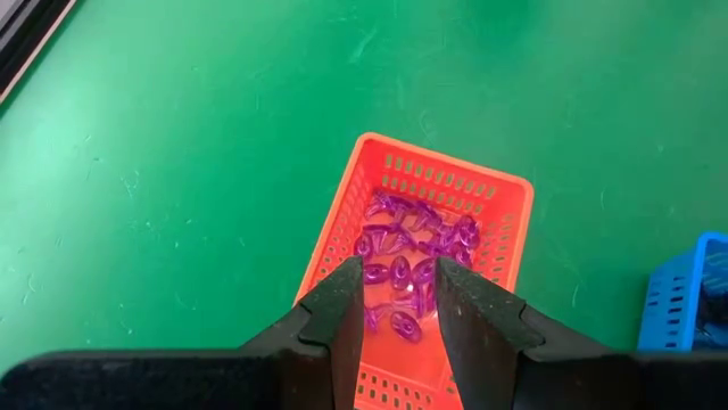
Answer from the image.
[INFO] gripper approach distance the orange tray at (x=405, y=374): 9 cm
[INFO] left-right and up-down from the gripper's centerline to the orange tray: Right: 1 cm; down: 13 cm
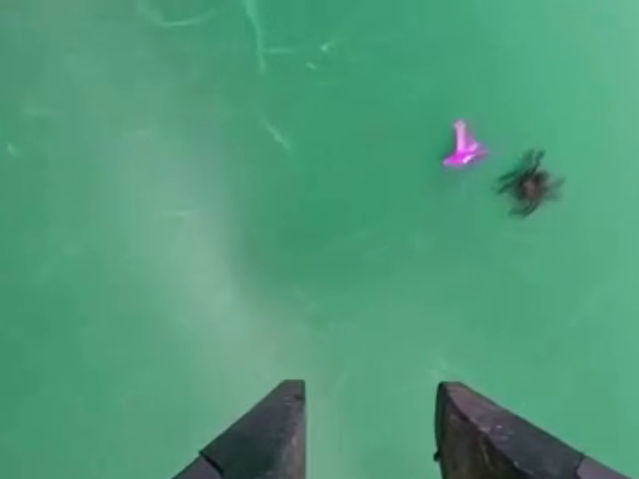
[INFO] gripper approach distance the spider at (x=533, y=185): 21 cm
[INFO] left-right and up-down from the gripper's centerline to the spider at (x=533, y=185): Right: 9 cm; up: 2 cm
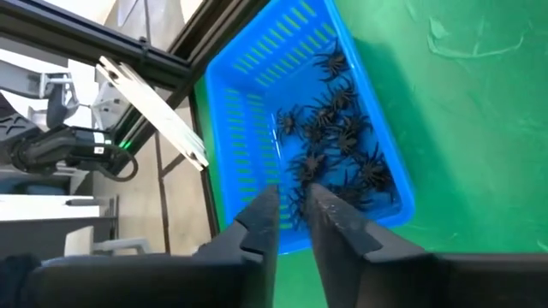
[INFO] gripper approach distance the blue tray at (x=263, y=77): 15 cm
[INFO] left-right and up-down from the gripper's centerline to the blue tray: Left: 2 cm; up: 3 cm
